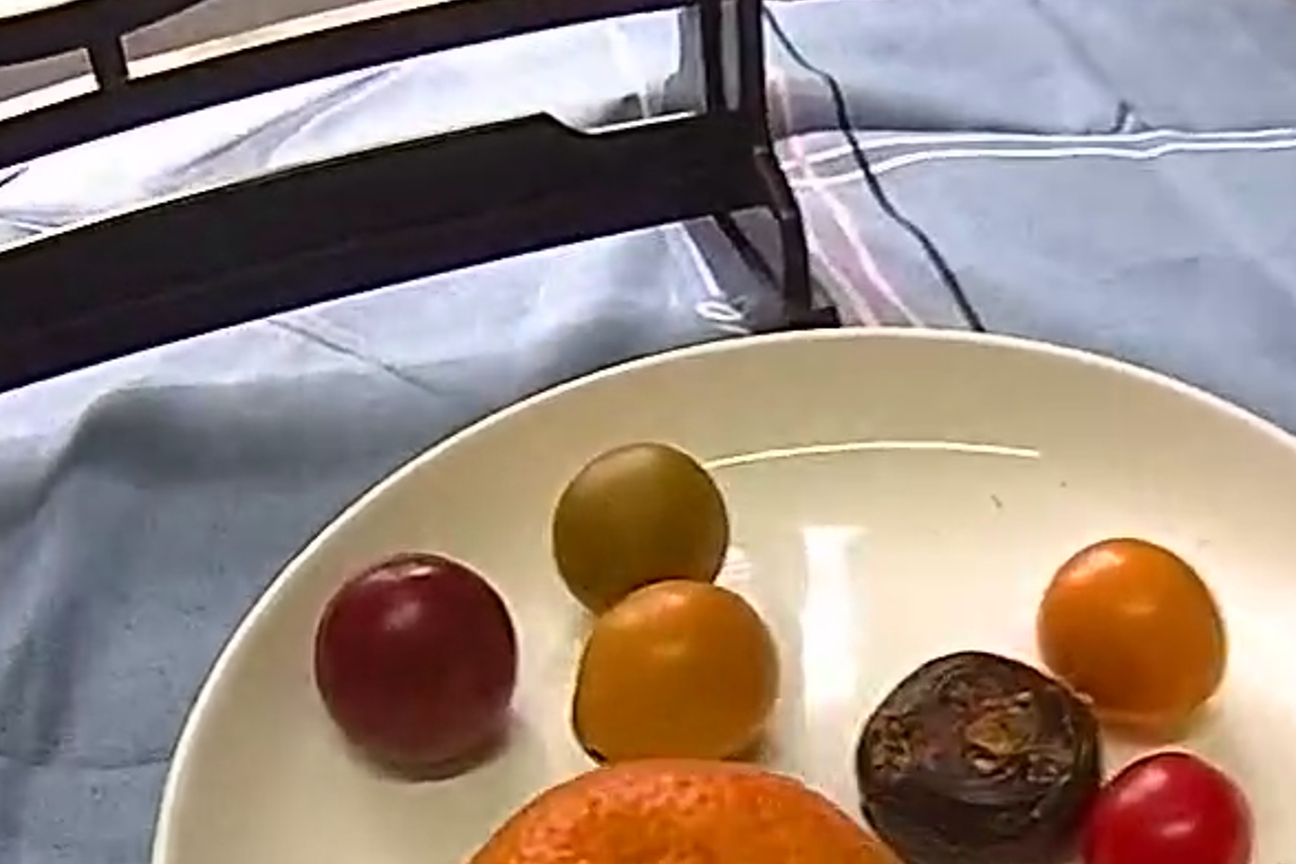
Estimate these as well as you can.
The vertical direction in the picture that takes the red tomato at pixel (1169, 845) to the dark red fruit at pixel (415, 662) is up.
To reach the dark red fruit at pixel (415, 662), the red tomato at pixel (1169, 845) would have to move horizontally in the image, toward the left.
To place the dark wrinkled fruit at pixel (977, 768) at the dark red fruit at pixel (415, 662), the robot would have to move it horizontally to the left in the image.
